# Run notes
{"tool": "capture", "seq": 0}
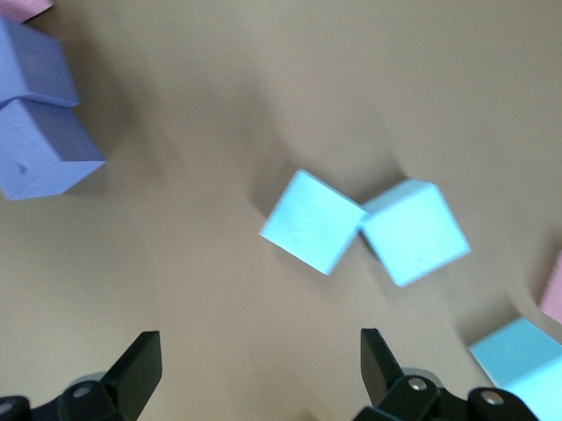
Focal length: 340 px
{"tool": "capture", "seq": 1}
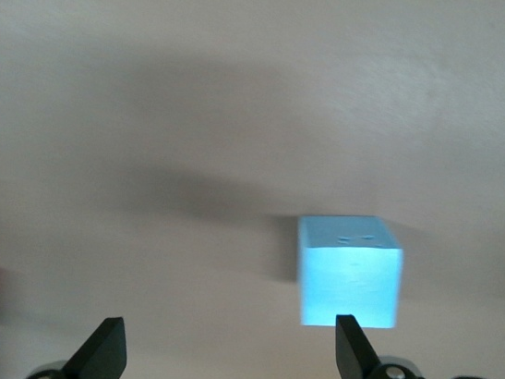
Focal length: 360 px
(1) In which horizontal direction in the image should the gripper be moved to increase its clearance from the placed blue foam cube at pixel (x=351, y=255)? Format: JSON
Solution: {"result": "left"}
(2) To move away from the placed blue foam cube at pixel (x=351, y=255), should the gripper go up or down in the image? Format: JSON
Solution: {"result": "down"}
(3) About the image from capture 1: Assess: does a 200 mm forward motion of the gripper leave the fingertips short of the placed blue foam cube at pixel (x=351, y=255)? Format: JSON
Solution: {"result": false}
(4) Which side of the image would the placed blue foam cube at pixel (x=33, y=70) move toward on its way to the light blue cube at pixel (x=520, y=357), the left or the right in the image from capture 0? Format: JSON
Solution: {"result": "right"}
